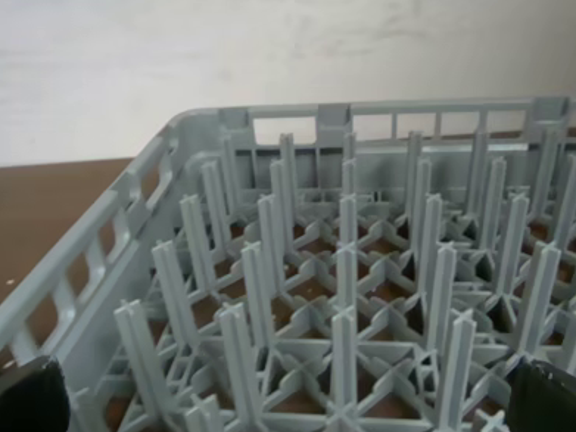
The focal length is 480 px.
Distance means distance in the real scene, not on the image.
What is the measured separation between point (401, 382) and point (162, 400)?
13.6 centimetres

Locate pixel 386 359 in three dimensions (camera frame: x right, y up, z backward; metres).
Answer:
(0.061, -0.089, -0.298)

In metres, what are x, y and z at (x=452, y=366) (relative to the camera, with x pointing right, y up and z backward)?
(0.078, -0.071, -0.226)

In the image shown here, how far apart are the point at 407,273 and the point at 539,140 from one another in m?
0.19

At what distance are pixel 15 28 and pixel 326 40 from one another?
1.197 feet

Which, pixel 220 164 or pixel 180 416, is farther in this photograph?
pixel 220 164

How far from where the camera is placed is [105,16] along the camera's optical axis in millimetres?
548

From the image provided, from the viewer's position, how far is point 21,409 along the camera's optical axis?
0.08 metres

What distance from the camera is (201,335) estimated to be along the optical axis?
1.045 ft

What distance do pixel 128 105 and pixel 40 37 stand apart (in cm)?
12.3

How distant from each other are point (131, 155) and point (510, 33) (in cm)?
49.3

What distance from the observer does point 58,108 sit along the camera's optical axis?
602 millimetres

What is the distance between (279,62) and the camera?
1.879 ft

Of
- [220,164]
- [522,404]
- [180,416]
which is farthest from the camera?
[220,164]

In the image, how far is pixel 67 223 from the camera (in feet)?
1.64

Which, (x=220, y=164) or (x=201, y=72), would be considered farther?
(x=201, y=72)

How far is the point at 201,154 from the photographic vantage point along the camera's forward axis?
472mm

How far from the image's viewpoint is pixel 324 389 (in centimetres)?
28.5

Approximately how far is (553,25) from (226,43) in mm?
383

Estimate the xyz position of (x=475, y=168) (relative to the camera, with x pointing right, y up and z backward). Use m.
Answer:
(0.171, 0.043, -0.436)

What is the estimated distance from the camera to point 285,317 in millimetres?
340

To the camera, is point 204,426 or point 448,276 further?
point 448,276

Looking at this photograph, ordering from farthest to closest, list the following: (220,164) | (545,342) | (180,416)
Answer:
1. (220,164)
2. (545,342)
3. (180,416)
